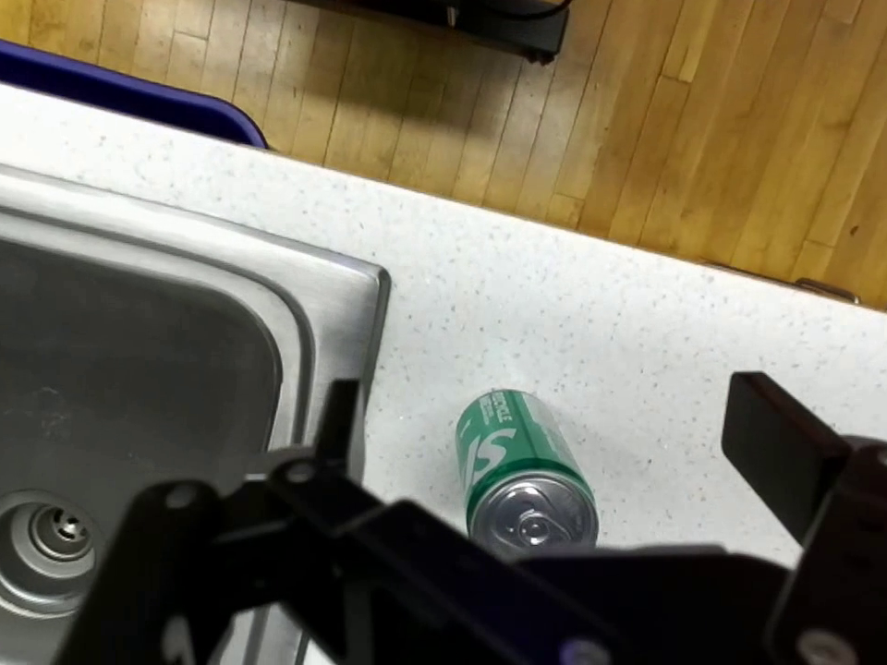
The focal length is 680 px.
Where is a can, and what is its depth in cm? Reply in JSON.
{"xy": [528, 492], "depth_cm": 30.1}
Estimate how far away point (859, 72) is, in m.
1.164
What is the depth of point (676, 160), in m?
1.200
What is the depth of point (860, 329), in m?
0.384
